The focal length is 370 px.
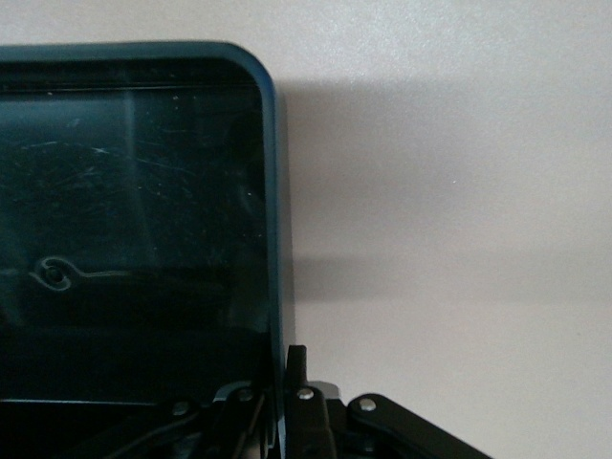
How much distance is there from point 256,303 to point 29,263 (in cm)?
14.1

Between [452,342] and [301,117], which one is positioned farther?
[452,342]

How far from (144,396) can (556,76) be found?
1.010 feet

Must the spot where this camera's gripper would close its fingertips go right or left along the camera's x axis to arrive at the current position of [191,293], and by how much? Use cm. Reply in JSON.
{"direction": "left", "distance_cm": 6.1}

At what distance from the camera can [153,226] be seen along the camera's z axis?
8.40 inches

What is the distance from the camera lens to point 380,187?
0.203 meters

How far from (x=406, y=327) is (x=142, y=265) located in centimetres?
16.9

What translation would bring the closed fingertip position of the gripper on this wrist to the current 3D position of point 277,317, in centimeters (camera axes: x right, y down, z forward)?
(0.0, -3.0, -3.8)

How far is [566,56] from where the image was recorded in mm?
175

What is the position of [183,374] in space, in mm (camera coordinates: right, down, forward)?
(-83, 95, 245)

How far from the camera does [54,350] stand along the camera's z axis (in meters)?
0.243

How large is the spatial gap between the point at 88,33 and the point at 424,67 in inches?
6.47

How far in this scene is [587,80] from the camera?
7.03 inches

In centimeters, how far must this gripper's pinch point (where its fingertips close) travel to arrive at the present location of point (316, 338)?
8.2

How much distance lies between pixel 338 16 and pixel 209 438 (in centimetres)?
17.6

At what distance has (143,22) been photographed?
0.577 ft

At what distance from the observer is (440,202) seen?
20.5cm

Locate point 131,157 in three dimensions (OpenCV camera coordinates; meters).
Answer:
(-0.096, -0.040, 0.199)

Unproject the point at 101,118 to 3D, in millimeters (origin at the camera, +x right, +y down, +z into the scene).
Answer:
(-108, -59, 191)

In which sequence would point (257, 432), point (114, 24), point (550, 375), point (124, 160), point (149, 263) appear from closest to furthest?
point (257, 432)
point (114, 24)
point (124, 160)
point (149, 263)
point (550, 375)

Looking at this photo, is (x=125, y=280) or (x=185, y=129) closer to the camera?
(x=185, y=129)

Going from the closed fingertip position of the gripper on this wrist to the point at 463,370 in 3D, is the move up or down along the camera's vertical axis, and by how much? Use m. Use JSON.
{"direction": "down", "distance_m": 0.035}

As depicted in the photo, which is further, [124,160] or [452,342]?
[452,342]

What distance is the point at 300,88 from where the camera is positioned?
0.606 feet

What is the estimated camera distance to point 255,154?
0.197 metres

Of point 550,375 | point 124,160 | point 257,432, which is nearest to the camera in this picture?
point 257,432

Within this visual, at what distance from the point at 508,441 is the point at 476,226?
181mm
